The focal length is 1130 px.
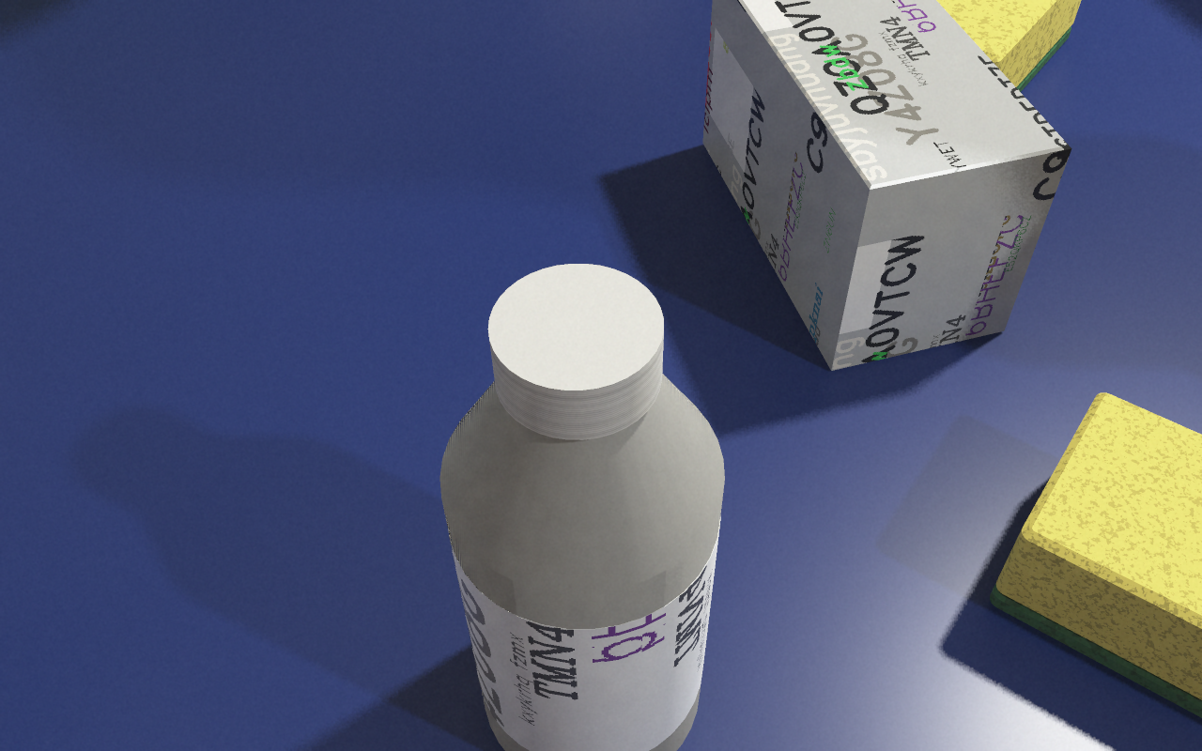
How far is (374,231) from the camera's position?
1.351ft

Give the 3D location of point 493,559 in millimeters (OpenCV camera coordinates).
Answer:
(-20, 34, 207)

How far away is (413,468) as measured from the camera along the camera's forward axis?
0.340 meters

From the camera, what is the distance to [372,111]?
1.511ft

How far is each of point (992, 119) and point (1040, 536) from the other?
123 millimetres

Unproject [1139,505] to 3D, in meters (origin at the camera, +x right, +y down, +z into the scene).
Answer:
(0.136, 0.033, 0.285)

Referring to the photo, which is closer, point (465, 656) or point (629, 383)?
point (629, 383)

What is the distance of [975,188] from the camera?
31.8 cm

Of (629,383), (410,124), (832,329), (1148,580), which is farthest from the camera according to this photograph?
(410,124)

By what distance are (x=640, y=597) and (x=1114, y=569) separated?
13.3 cm

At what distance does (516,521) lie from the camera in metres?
0.203

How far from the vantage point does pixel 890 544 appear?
1.051 feet

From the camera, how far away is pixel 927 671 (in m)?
0.294

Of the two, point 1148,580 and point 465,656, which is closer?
point 1148,580

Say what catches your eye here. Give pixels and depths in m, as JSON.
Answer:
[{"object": "bottle", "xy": [584, 520], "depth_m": 0.200}]

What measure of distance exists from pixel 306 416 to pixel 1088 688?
0.238 m

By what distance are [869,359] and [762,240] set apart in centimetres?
6.3

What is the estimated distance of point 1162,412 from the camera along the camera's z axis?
1.151 ft
